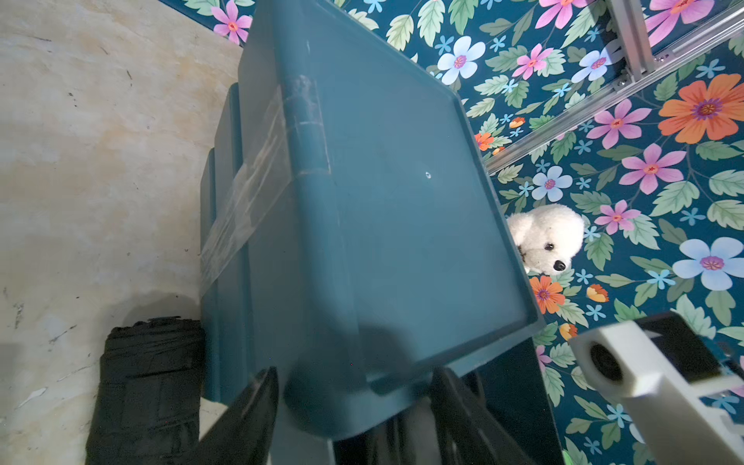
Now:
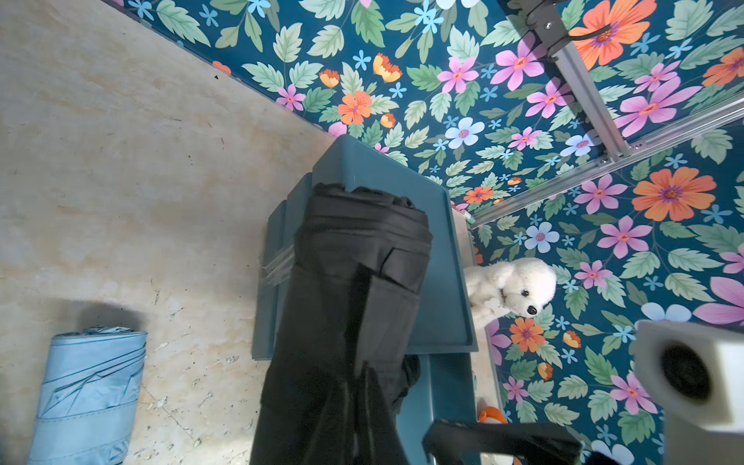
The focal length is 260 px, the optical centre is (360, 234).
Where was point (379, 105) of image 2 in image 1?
hidden
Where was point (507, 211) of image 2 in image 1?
[507, 161]
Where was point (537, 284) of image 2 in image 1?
[563, 234]
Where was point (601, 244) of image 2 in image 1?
[624, 181]
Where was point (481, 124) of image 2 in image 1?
[482, 46]
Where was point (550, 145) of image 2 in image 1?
[561, 69]
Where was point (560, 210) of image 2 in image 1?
[570, 151]
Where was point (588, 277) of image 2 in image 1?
[611, 221]
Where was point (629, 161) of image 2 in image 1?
[651, 79]
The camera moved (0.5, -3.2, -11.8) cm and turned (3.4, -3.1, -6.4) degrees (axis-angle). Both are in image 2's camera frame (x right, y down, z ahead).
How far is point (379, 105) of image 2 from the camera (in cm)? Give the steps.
Same point in image 1: hidden, so can't triangulate
Depth by eye ≈ 56.8 cm
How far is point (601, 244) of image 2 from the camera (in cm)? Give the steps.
Same point in image 1: (624, 181)
Lens distortion: small
With the camera's turn undone = (624, 181) rotated by (-3.4, 3.1, 6.4) degrees = (656, 226)
Shift in x = 656 − 601 = 55 px
Pixels from centre = 656 − 360 = 296 px
Depth = (focal length × move right − pixels from centre × move ahead) ÷ shift = (260 × 0.5 − 296 × (-11.8)) ÷ 55 = (130 − (-3492.8)) ÷ 55 = 3622.8 ÷ 55 = 65.9 cm
